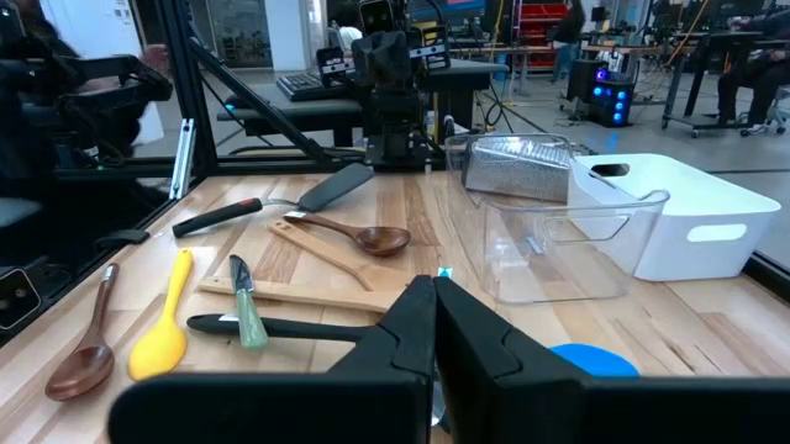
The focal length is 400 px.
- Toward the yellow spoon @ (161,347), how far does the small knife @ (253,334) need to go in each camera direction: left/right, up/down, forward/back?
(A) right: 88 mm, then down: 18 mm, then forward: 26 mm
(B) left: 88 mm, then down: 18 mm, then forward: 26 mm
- B
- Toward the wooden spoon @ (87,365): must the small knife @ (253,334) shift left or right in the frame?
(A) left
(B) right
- A
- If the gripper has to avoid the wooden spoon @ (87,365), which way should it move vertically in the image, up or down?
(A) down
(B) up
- B
